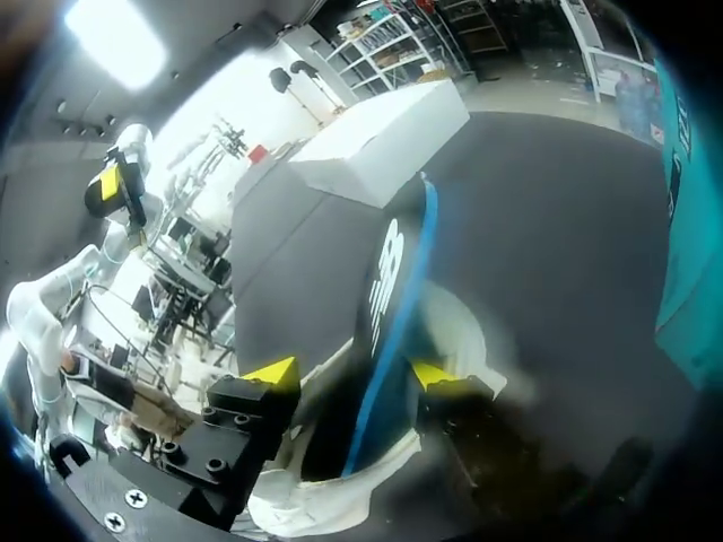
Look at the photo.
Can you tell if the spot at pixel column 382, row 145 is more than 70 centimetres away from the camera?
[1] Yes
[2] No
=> 2
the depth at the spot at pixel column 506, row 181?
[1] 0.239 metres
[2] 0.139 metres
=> 1
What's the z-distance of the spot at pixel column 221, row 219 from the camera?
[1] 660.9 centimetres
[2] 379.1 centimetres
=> 2
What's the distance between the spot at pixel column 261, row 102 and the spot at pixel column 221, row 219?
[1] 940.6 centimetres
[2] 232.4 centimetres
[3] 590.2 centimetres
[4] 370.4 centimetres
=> 2
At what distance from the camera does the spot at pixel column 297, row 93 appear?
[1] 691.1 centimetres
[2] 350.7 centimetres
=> 2
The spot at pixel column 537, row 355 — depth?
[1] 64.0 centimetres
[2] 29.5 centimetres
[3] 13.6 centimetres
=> 3
